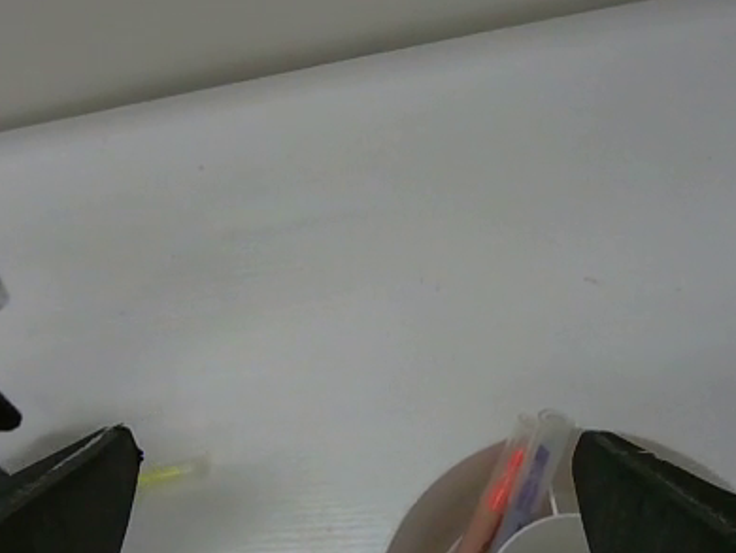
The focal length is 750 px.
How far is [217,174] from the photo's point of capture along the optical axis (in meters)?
0.56

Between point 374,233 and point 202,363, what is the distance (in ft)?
0.45

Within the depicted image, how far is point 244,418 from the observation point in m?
0.43

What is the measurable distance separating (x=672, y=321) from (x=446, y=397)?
0.420ft

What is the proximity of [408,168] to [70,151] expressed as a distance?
11.39 inches

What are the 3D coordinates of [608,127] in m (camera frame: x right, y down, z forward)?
(0.156, -0.096, 0.495)

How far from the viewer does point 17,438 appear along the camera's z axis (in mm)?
453

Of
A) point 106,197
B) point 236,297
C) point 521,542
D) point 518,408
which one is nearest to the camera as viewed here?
point 521,542

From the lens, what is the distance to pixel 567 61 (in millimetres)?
541

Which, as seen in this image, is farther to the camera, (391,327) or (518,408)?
(391,327)

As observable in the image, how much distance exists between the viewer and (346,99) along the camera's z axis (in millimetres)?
571

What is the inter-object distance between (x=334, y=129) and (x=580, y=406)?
10.93 inches

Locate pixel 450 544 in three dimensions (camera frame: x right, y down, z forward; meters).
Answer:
(0.032, 0.105, 0.283)

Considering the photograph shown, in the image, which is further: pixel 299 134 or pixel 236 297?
pixel 299 134

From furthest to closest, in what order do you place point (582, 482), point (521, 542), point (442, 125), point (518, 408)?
1. point (442, 125)
2. point (518, 408)
3. point (521, 542)
4. point (582, 482)

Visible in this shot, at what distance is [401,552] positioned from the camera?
0.28m

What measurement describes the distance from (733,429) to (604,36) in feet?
1.01

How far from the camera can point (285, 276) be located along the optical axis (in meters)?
0.48

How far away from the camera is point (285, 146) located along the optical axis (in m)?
0.56

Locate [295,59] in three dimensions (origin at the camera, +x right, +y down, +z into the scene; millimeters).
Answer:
(-58, -172, 609)

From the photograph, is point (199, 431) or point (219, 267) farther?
point (219, 267)

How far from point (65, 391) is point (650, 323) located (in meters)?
0.36

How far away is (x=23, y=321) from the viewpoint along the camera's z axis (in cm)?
51.2
